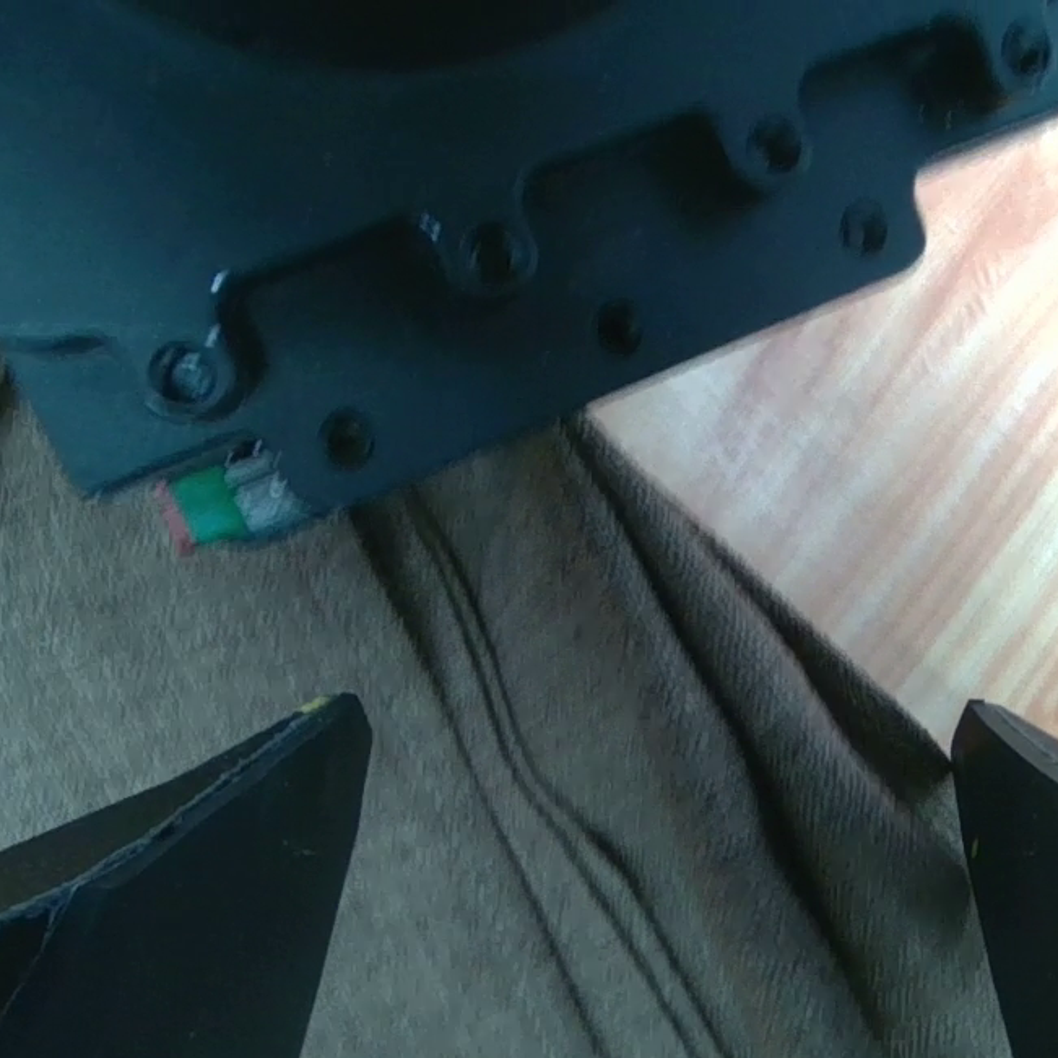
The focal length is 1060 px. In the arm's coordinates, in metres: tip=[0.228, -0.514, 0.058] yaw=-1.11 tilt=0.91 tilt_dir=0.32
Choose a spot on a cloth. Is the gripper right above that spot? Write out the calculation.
Cloth: pixel (660, 972)
Going straight down, the gripper lands at: (621, 707)
Offset right in the image ≈ 0.009 m
Offset up in the image ≈ -0.048 m
Image right, in the arm's axes = (cos(yaw), sin(yaw)) = (cos(-1.11), sin(-1.11)) = (0.445, -0.896)
Image up, in the arm's axes = (-sin(yaw), cos(yaw)) = (0.896, 0.445)
Move = offset right × image right + offset up × image up = 0.009 × (0.445, -0.896) + (-0.048) × (0.896, 0.445) = (-0.039, -0.029) m
New position = tip + move = (0.228, -0.514) + (-0.039, -0.029) = (0.189, -0.543) m
Distance to move = √((-0.039)² + (-0.029)²) = 0.049 m
Lined up (within 0.02 m)? 0.049 ≥ 0.02, so no
